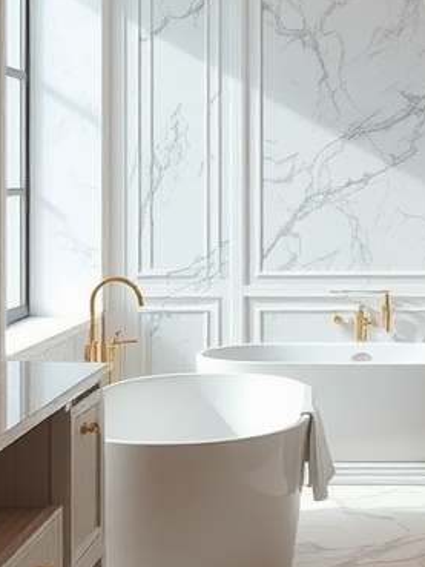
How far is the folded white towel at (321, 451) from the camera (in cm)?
354.7
